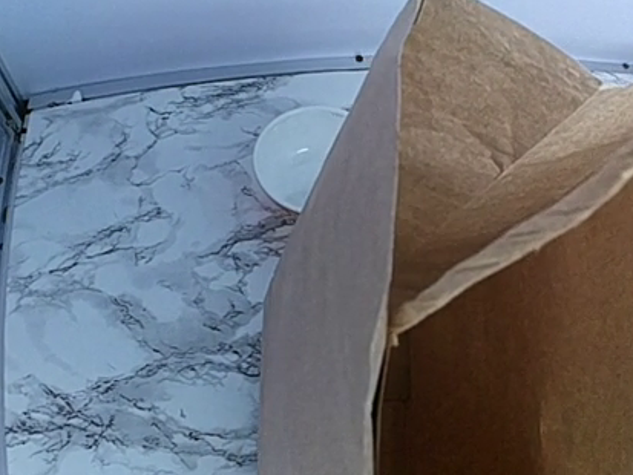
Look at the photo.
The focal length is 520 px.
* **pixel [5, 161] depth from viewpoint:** 55 cm
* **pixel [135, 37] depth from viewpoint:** 52 cm
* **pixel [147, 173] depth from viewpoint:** 50 cm
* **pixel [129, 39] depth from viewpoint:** 53 cm
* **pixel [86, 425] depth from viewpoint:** 39 cm
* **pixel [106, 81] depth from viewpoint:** 57 cm
